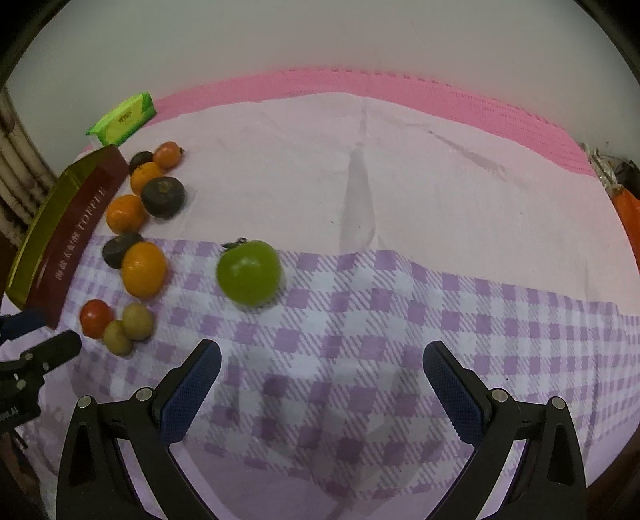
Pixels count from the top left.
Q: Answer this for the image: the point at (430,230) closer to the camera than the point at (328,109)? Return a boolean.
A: true
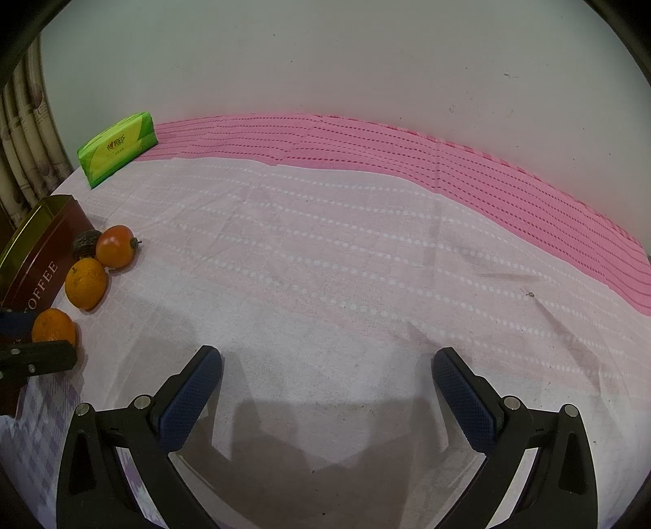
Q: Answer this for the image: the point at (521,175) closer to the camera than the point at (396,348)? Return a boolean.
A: false
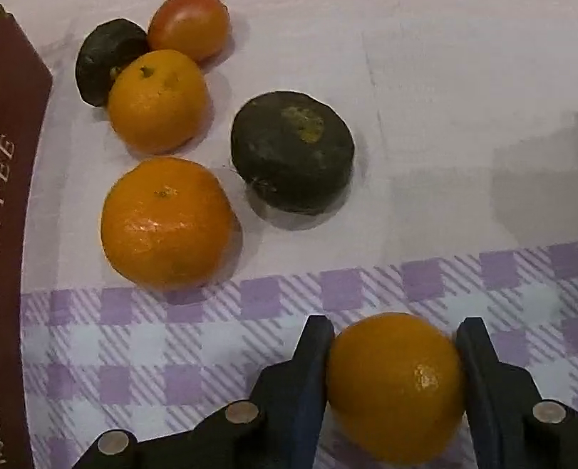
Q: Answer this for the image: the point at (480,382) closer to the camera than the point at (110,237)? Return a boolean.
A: true
